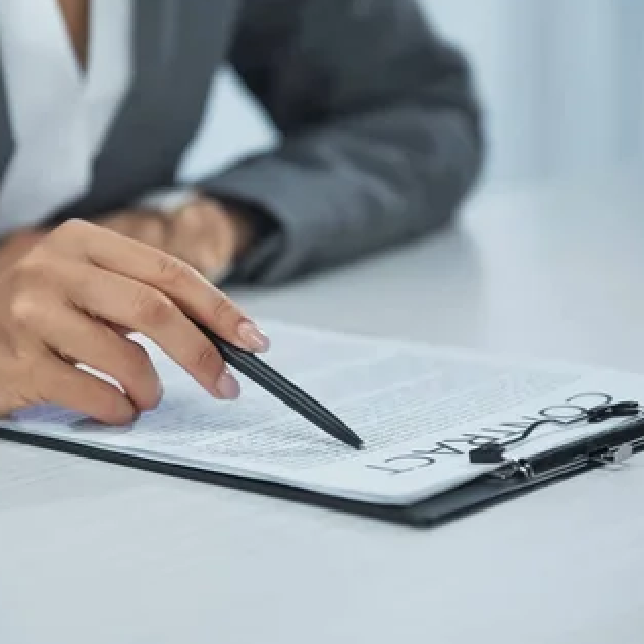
Q1. What's the range from the camera to the metal clipboard clip at (x=575, y=449)?
A: 54.9 cm B: 115.4 cm
A1. B

Q2. For this image, determine the depth of the contract document at (x=373, y=402).
A: 123.7 cm B: 194.1 cm
A2. A

Q3. Distance of the black clipboard at (x=418, y=510) relative to the black pen at (x=284, y=390)?
A: 1.5 cm B: 11.4 cm C: 2.9 cm D: 5.8 cm
A3. B

